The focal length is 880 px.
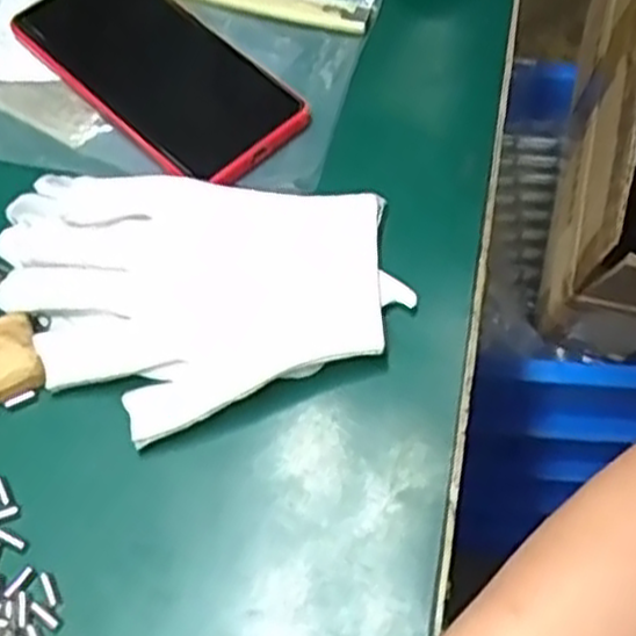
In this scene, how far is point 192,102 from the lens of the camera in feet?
1.456

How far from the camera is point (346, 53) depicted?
0.472 metres

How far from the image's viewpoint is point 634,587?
0.293 metres

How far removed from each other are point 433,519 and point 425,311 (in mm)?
93

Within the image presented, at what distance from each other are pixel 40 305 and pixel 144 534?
4.54 inches

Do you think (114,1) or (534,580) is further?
(114,1)

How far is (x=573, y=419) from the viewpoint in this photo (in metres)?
0.688

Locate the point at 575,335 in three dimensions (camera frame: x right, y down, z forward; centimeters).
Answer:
(18.9, 1.3, 64.0)

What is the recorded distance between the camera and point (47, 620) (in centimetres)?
33.5

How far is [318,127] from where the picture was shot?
447 mm

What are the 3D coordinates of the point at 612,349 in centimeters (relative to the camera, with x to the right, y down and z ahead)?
(22.2, 2.4, 65.5)

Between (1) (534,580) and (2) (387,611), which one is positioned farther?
(2) (387,611)

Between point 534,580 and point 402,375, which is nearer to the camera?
point 534,580

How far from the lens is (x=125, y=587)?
341 millimetres

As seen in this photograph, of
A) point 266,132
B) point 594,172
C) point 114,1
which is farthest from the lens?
point 594,172

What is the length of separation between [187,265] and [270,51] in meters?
0.143

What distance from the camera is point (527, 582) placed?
11.71 inches

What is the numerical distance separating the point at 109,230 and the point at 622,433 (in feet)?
1.562

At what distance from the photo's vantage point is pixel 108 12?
479mm

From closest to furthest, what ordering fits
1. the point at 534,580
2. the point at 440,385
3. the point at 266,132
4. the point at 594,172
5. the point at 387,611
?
1. the point at 534,580
2. the point at 387,611
3. the point at 440,385
4. the point at 266,132
5. the point at 594,172

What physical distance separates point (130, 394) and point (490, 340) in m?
0.319

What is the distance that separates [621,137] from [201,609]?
0.361 metres

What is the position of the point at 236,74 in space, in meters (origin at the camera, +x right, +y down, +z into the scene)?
(-0.043, -0.126, 0.453)
